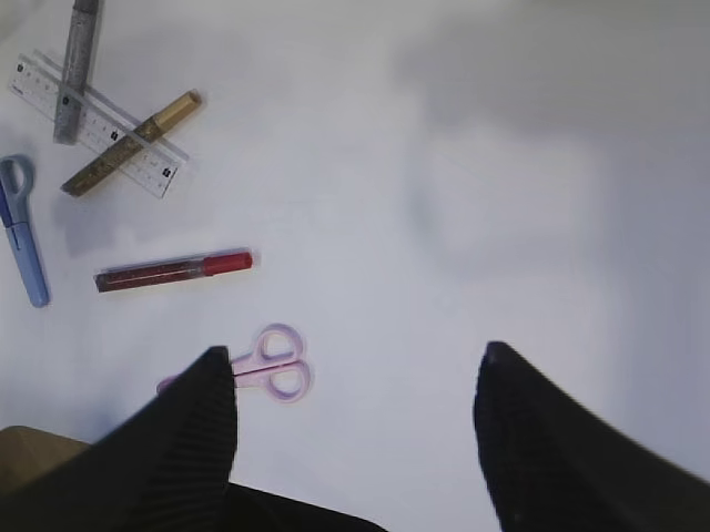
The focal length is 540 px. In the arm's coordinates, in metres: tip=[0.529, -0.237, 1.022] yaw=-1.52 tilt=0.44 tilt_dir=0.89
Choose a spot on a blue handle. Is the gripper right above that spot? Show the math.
Blue handle: pixel (18, 233)
Where the gripper would land: (466, 236)
Error right in the image ≈ -0.355 m
Error up in the image ≈ -0.010 m
Image right, in the arm's axes = (cos(yaw), sin(yaw)) = (cos(-1.52), sin(-1.52)) = (0.051, -0.999)
Image up, in the arm's axes = (-sin(yaw), cos(yaw)) = (0.999, 0.051)
Move = error right * image right + error up * image up = -0.355 * (0.051, -0.999) + (-0.010) * (0.999, 0.051) = (-0.028, 0.354) m
Goal = tip + move = (0.529, -0.237) + (-0.028, 0.354) = (0.501, 0.117) m
Distance to move = sqrt((-0.028)^2 + 0.354^2) = 0.355 m
Lined up (within 0.02 m)? 0.355 >= 0.02, so no
